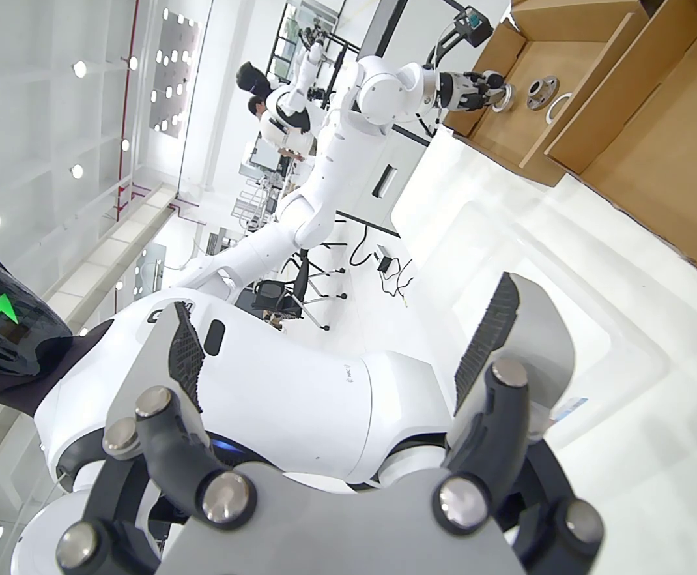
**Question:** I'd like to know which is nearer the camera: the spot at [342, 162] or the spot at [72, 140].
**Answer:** the spot at [342, 162]

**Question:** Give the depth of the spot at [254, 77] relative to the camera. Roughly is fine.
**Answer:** 1.8 meters

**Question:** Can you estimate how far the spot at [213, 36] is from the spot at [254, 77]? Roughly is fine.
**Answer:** 4.3 meters

